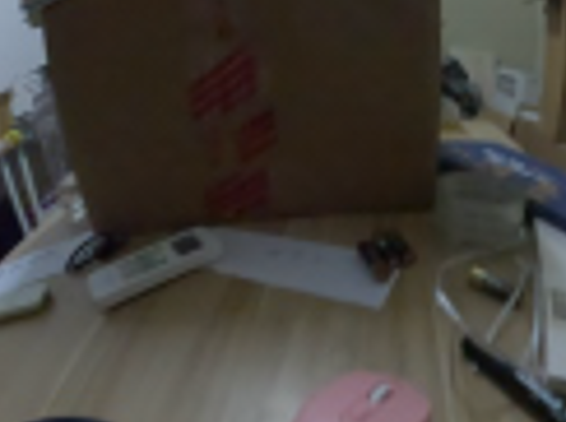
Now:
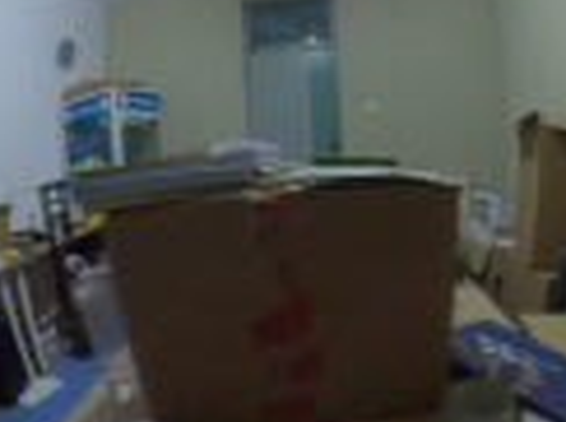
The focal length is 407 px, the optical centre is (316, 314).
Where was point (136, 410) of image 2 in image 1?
[84, 224]
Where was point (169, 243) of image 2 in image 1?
[103, 16]
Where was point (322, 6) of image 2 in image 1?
out of view
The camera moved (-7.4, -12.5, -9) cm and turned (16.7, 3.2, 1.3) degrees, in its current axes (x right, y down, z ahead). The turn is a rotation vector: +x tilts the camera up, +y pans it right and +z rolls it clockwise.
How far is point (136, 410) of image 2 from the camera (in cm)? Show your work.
Same point in image 1: (84, 224)
Lens distortion: too large to triangulate
Depth by eye: about 59.2 cm
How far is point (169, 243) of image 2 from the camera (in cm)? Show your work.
Same point in image 1: (103, 16)
Lens distortion: too large to triangulate
Depth by eye: about 42.8 cm
